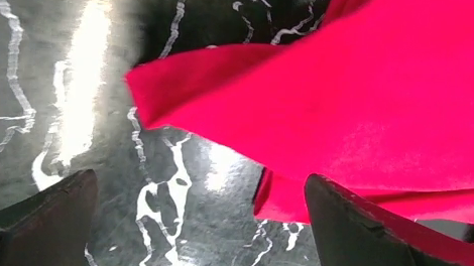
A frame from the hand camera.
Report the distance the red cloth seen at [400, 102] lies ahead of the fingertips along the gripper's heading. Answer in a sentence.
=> The forward distance from the fingertips along the approach axis to the red cloth seen at [400, 102] is 3.3 cm.
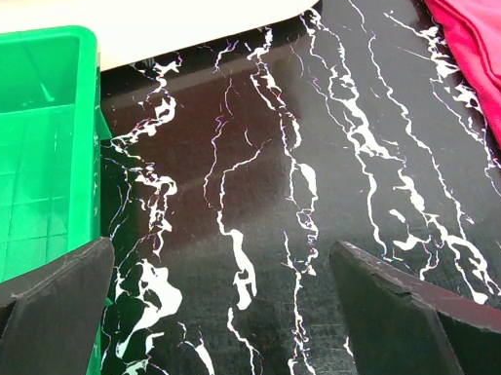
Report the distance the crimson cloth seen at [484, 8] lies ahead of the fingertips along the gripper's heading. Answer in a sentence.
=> The forward distance from the fingertips along the approach axis to the crimson cloth seen at [484, 8] is 27.6 cm.
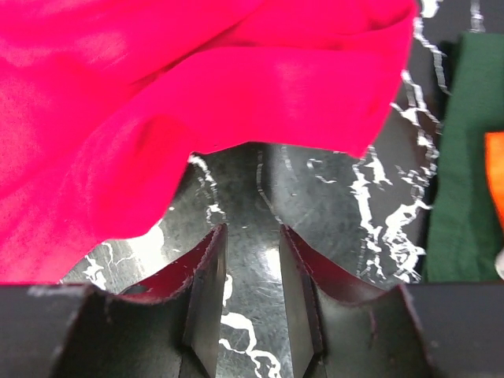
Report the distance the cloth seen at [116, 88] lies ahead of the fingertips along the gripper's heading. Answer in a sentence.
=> The forward distance from the fingertips along the approach axis to the cloth seen at [116, 88] is 8.2 cm.
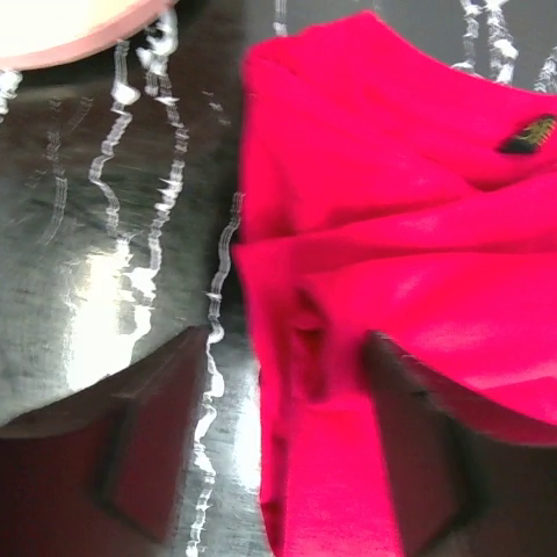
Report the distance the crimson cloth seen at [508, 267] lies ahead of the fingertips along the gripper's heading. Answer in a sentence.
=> The forward distance from the fingertips along the approach axis to the crimson cloth seen at [508, 267] is 2.3 cm.
